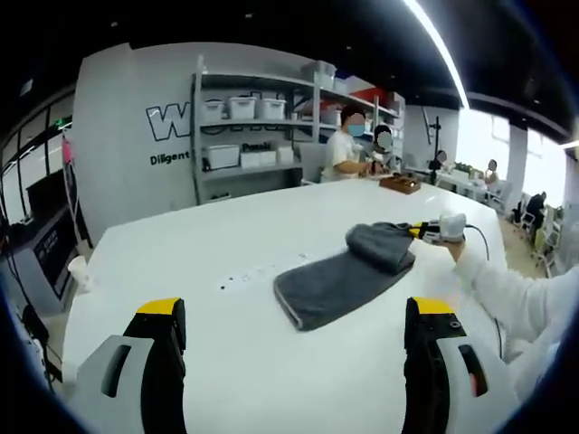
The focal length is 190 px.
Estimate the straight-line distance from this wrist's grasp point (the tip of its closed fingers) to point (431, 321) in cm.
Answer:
9.9

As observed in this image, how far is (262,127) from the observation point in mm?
2575

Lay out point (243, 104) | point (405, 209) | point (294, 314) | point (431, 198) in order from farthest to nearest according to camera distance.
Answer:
1. point (243, 104)
2. point (431, 198)
3. point (405, 209)
4. point (294, 314)

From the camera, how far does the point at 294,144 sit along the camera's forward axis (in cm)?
282.1

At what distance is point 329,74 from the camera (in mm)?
2217

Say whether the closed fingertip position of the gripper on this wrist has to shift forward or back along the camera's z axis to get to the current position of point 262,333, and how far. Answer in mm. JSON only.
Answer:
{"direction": "forward", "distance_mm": 163}

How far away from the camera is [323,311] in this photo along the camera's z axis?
32.2 cm

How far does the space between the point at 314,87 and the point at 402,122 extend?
3.166m

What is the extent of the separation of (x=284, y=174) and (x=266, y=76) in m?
1.580

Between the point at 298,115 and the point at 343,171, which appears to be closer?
the point at 343,171

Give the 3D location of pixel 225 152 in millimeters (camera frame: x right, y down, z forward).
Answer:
(-783, -750, 2037)

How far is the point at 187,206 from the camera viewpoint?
2321mm

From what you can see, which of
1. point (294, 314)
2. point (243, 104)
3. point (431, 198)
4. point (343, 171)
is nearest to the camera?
point (294, 314)

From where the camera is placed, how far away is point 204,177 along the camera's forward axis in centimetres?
182.1

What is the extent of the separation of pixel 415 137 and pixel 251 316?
6431 millimetres

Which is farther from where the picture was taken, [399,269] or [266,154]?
[266,154]

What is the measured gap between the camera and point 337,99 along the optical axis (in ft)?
8.978

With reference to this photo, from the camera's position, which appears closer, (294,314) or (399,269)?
(294,314)

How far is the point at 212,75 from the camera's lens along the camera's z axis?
56.89 inches

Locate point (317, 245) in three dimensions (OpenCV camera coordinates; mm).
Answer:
(72, 84, 560)

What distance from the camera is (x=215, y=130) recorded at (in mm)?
2199

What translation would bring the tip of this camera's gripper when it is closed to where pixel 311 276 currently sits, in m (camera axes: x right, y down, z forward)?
(0.044, 0.085, 0.300)

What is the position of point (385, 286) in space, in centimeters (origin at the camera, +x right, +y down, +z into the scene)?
(21.0, 15.7, 38.0)

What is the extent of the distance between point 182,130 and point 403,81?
4.684 m

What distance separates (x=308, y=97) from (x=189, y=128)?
1.954 m

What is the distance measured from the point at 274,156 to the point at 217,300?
2.329 metres

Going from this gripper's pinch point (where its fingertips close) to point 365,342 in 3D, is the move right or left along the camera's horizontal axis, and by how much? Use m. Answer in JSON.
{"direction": "right", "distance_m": 0.128}
